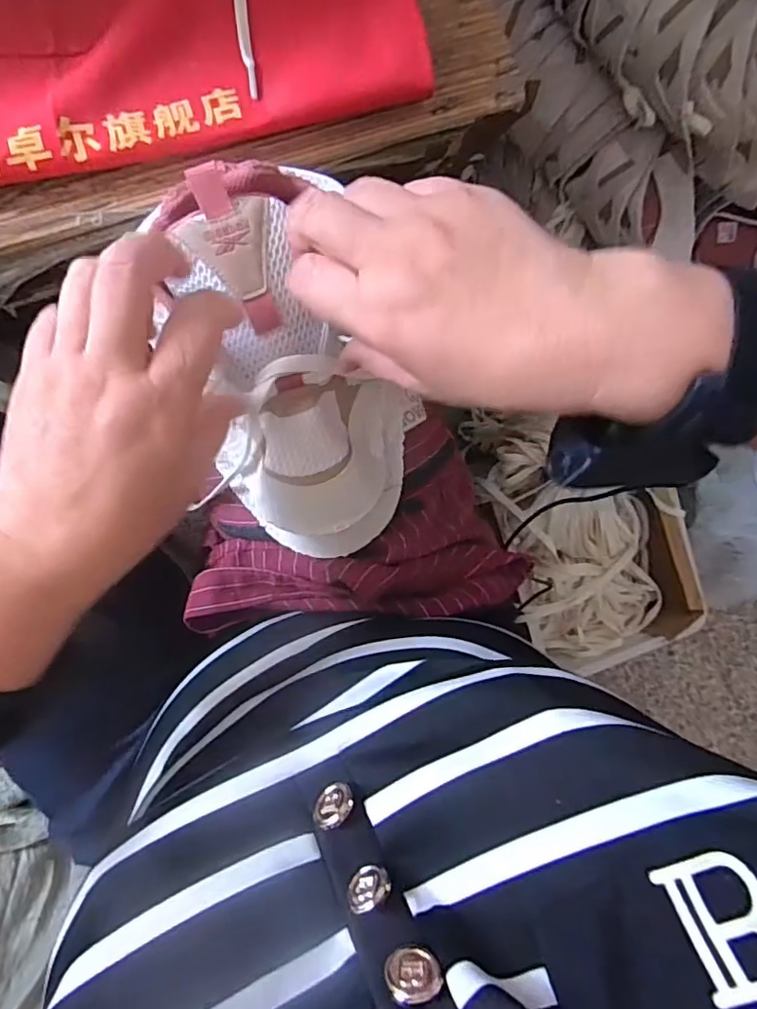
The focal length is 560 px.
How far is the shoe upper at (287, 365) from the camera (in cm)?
33.1
